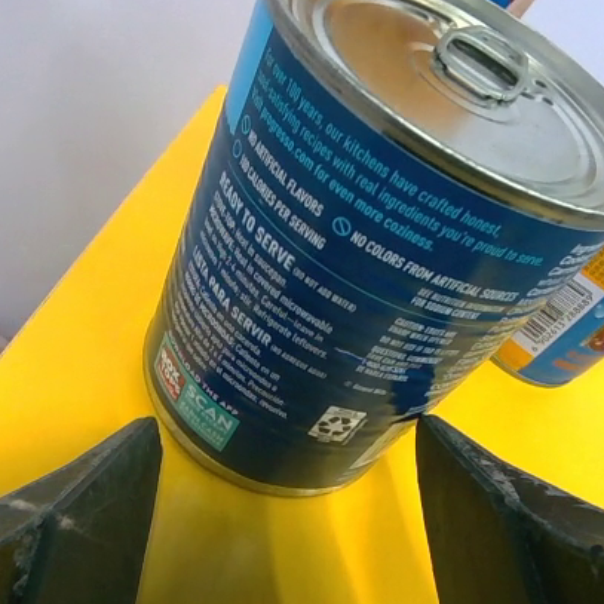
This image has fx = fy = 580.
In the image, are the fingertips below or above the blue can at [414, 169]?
below

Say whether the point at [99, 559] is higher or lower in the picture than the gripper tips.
lower

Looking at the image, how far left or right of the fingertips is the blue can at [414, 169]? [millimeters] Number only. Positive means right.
+20

